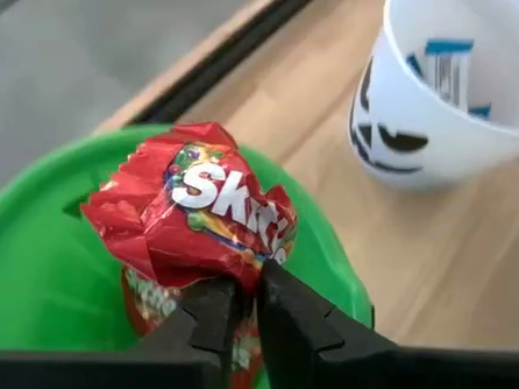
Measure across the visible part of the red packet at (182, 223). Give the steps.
Actual size ≈ 4.4 cm
Edge pixels: (114, 254), (261, 189)
Size in pixels = √((261 - 114)² + (254 - 189)²) = 161 px
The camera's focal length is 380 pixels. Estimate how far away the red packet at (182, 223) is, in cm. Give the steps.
Distance from the camera = focal length · actual size / size in pixels = 380 · 4.4 / 161 = 10.4 cm
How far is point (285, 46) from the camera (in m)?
0.363
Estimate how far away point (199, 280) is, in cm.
8.8
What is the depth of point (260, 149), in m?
0.323
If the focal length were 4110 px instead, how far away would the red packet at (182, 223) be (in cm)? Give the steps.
Distance from the camera = focal length · actual size / size in pixels = 4110 · 4.4 / 161 = 112.3 cm
